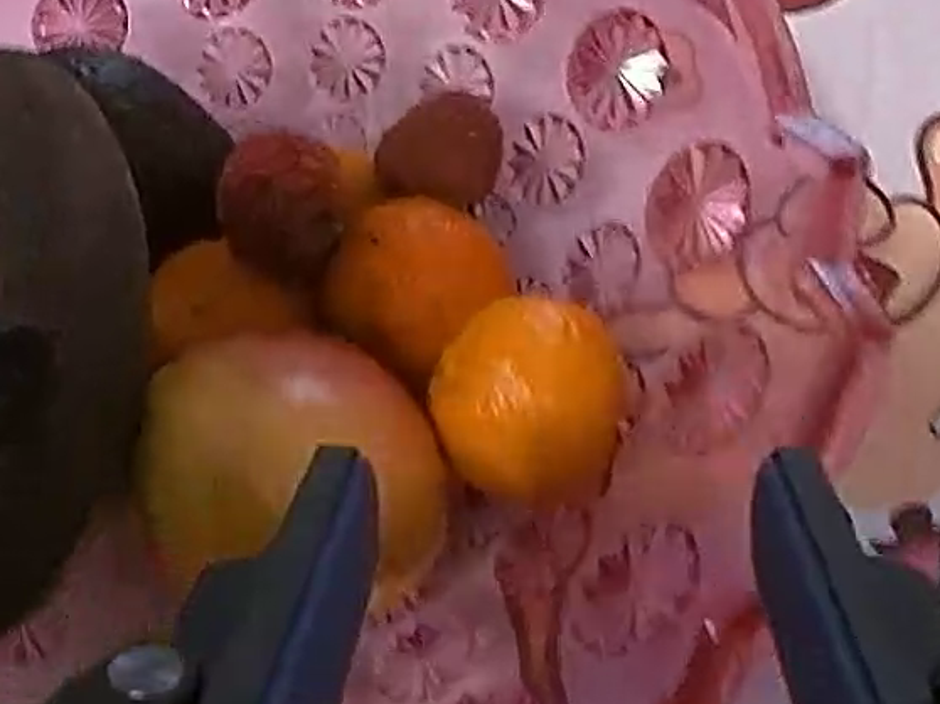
> Would you mind estimating how wide the small orange near 526,394 is?
(1) 37 millimeters
(2) 18 millimeters
(3) 5 millimeters
(4) 9 millimeters
(1) 37 millimeters
> What is the direct line distance between the dark avocado near 170,144 and the small orange near 526,394?
(1) 109 millimeters
(2) 155 millimeters
(1) 109 millimeters
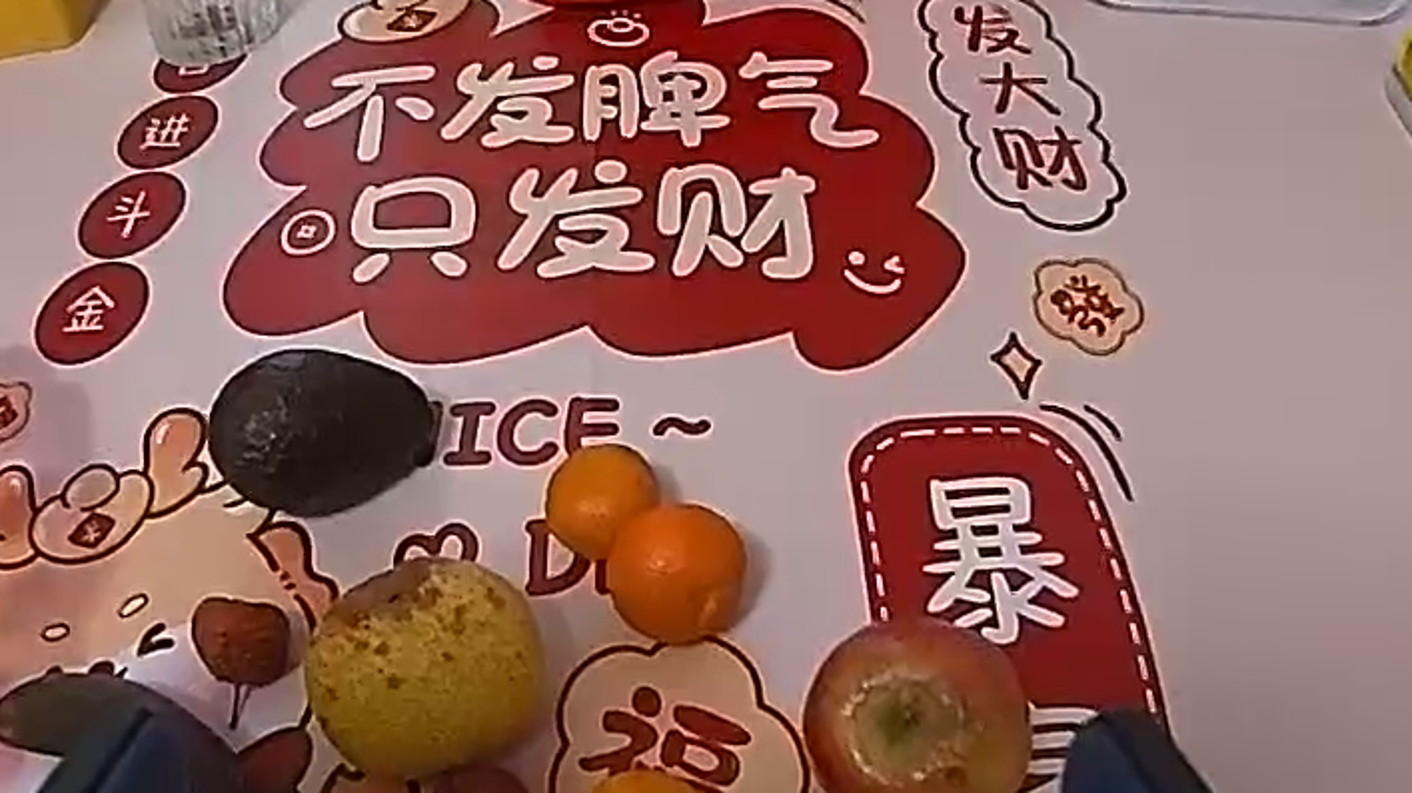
> Would you mind estimating how wide the avocado near 314,434 is?
(1) 57 millimeters
(2) 32 millimeters
(1) 57 millimeters
> What is the direct line distance between the red apple near 913,704 and the avocado near 314,434?
(1) 462 millimeters
(2) 985 millimeters
(3) 2103 millimeters
(4) 216 millimeters
(4) 216 millimeters
